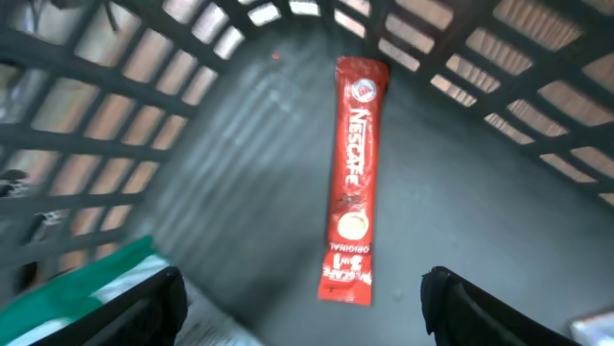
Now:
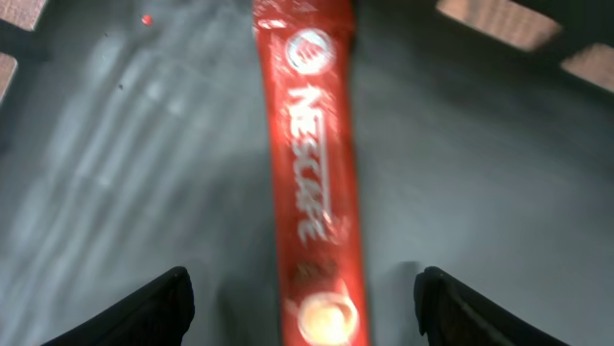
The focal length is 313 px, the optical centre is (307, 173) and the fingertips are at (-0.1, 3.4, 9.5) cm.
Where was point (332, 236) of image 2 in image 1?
[362, 184]
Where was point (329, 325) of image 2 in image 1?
[354, 228]
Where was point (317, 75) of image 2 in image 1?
[366, 103]
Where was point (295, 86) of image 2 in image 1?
[354, 106]
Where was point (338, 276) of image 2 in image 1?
[362, 204]
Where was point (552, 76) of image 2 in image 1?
[480, 123]
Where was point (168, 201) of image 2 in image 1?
[273, 157]
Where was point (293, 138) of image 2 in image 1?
[349, 132]
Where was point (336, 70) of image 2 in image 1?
[376, 102]
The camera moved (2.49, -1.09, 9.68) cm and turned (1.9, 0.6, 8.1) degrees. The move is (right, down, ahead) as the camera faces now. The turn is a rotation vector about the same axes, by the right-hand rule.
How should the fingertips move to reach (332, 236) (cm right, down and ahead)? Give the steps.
Same point in image 1: (362, 184)
Lens distortion: small
Without the rotation = (362, 184) rotated by (-1.9, -0.6, -8.1) degrees = (360, 187)
Shift in y = 187 - 236 = -49 px
Pixels from centre = 187 - 173 = 14 px
Depth = (focal length * move down - pixels from centre * move ahead) / shift = (313 * (-1.09) - 14 * 9.68) / (-49) = (-341.17 - 135.52) / (-49) = -476.69 / (-49) = 9.7 cm
Right of the camera = (x - centre x) * depth / focal length = (332 - 307) * 9.7 / 313 = 0.8 cm
Down from the camera = (y - centre y) * depth / focal length = (236 - 173) * 9.7 / 313 = 2.0 cm
From the fingertips = (right, down, depth) - fingertips = (0.8, 2.0, 9.7) - (-0.1, 3.4, 9.5) = (0.9, -1.4, 0.2) cm
Is that point where the fingertips would close? maybe
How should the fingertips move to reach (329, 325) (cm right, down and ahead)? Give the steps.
Same point in image 1: (354, 228)
Lens distortion: small
Without the rotation = (354, 228) rotated by (-1.9, -0.6, -8.1) degrees = (359, 232)
Shift in y = 232 - 325 = -93 px
Pixels from centre = 232 - 173 = 59 px
Depth = (focal length * move down - pixels from centre * move ahead) / shift = (313 * (-1.09) - 59 * 9.68) / (-93) = (-341.17 - 571.12) / (-93) = -912.29 / (-93) = 9.8 cm
Right of the camera = (x - centre x) * depth / focal length = (329 - 307) * 9.8 / 313 = 0.7 cm
Down from the camera = (y - centre y) * depth / focal length = (325 - 173) * 9.8 / 313 = 4.8 cm
From the fingertips = (right, down, depth) - fingertips = (0.7, 4.8, 9.8) - (-0.1, 3.4, 9.5) = (0.8, 1.4, 0.3) cm
Is that point where the fingertips would close? maybe
